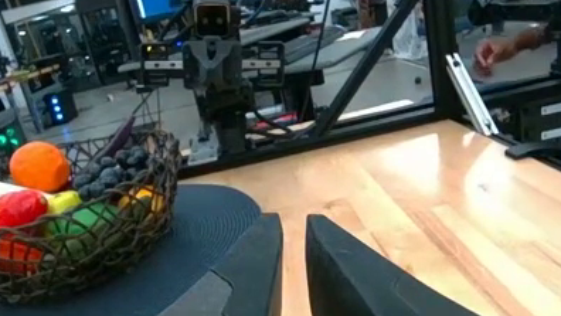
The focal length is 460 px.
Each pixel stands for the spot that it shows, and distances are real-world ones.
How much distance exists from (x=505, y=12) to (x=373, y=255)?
0.914m

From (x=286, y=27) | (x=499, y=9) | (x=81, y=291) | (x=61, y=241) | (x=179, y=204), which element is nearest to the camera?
(x=61, y=241)

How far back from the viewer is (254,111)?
0.771 metres

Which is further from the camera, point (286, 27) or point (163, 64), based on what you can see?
point (286, 27)

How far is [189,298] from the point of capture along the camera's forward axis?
6.6 cm

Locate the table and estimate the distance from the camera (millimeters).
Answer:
[500, 218], 462 millimeters

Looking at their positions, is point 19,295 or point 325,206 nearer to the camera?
point 19,295

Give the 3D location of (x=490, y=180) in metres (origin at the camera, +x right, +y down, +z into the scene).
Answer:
(0.240, 0.026, 0.541)

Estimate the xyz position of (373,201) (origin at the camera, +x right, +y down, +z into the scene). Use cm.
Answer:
(10.7, 5.1, 54.5)

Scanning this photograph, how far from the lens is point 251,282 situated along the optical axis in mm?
71

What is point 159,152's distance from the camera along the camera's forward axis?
1.912 ft

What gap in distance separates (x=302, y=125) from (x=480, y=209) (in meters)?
0.462

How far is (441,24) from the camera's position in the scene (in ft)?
2.385

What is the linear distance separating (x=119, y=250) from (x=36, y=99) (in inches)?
204.53

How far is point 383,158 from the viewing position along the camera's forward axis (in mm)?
672

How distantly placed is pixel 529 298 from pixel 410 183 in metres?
0.236

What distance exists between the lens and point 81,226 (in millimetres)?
406

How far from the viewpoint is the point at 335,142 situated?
76.8 cm
